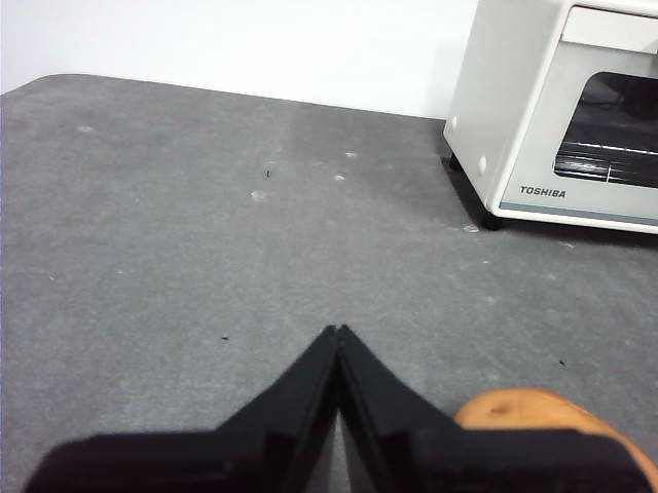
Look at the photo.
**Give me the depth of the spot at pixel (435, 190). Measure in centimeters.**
51.1 centimeters

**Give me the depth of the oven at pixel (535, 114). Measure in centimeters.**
36.9 centimeters

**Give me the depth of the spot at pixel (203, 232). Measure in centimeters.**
38.1 centimeters

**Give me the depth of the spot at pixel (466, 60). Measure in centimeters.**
52.3 centimeters

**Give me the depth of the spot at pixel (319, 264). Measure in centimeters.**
36.5 centimeters

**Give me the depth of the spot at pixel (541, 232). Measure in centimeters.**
45.8 centimeters

